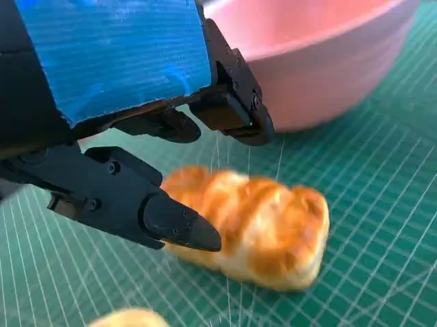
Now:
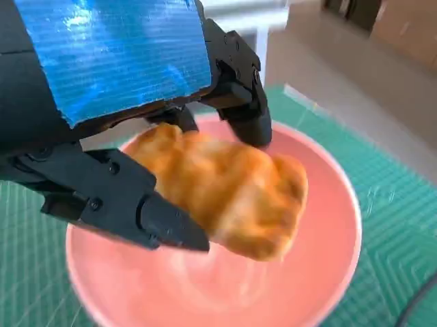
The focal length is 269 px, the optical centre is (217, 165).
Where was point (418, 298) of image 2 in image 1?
out of view
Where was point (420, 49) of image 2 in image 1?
out of view
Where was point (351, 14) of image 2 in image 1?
out of view
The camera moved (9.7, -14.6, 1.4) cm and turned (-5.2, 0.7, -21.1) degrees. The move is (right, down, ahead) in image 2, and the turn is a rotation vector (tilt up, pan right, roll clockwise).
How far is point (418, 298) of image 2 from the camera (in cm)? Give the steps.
In image 1: out of view, so can't triangulate
Depth ≈ 22.0 cm
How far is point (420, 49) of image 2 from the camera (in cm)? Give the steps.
In image 1: out of view, so can't triangulate
Depth ≈ 179.3 cm
